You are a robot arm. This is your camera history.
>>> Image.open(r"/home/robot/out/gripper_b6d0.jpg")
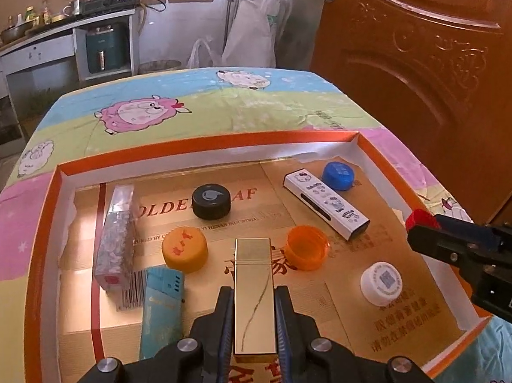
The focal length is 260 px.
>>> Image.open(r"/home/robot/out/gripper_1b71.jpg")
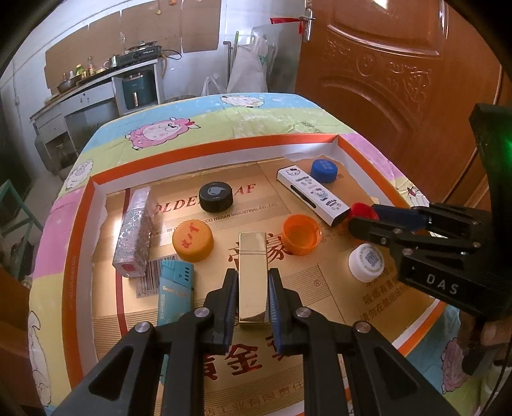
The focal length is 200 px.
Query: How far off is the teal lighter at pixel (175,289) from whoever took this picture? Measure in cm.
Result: 10.6 centimeters
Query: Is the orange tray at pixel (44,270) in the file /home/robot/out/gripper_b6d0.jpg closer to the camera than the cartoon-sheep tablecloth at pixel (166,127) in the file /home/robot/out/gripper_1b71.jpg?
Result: Yes
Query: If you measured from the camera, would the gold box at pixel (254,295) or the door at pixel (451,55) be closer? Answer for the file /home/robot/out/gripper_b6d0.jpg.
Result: The gold box
